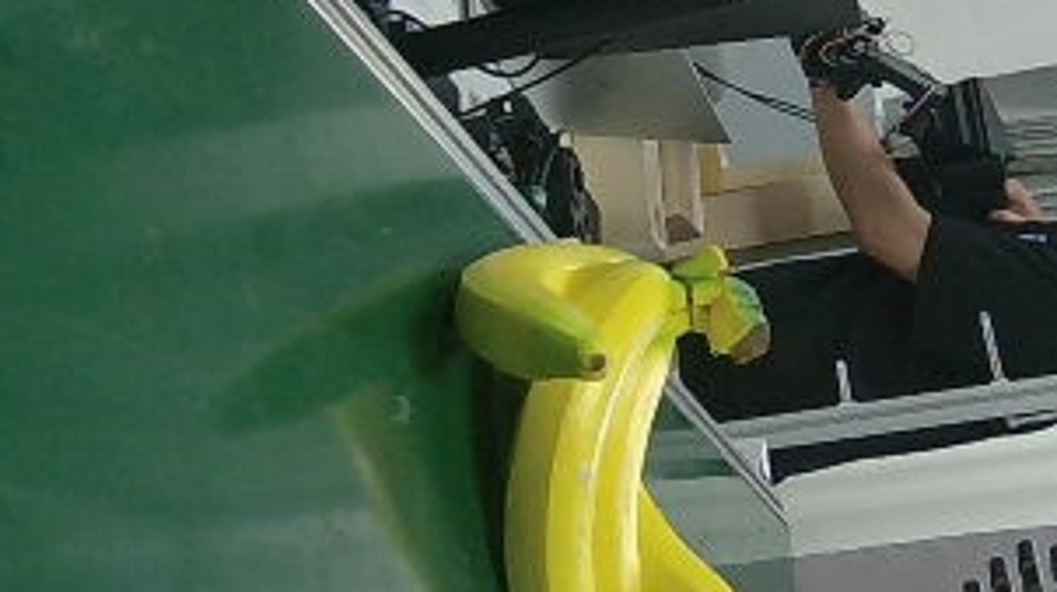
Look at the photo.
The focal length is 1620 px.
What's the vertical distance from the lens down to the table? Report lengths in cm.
19.9

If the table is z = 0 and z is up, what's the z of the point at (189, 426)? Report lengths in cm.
0.0

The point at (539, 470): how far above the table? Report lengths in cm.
2.1

